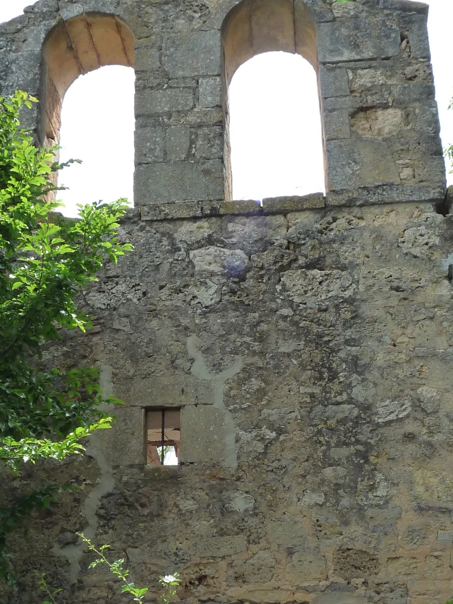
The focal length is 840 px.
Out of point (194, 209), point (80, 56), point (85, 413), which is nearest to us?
point (85, 413)

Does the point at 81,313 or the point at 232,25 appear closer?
the point at 81,313

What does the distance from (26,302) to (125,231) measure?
1520 millimetres

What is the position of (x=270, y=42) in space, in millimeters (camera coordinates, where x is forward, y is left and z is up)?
(6481, -332, 1954)

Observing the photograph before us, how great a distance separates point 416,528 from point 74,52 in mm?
4272

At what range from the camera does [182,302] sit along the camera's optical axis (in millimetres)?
5234

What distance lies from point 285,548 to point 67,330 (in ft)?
6.26

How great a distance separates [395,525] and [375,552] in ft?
0.62

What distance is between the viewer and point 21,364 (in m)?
4.23

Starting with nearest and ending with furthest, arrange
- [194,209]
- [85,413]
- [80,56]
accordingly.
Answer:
[85,413] < [194,209] < [80,56]

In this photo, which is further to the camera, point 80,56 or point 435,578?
point 80,56

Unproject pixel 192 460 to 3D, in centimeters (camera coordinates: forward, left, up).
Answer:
(490, 20, -94)

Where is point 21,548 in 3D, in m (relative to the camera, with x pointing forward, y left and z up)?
(4.81, 1.21, -1.45)

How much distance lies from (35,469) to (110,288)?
4.00 feet

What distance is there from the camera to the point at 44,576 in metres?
4.73

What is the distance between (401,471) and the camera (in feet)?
15.7

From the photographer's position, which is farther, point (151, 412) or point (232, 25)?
point (232, 25)

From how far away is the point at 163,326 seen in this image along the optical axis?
5.20 m

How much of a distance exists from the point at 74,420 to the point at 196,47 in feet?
9.92

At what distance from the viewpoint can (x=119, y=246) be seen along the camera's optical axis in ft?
15.1

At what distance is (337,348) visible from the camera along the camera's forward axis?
5.05 meters

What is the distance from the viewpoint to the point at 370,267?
5215 mm

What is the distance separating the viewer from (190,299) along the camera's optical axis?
523cm
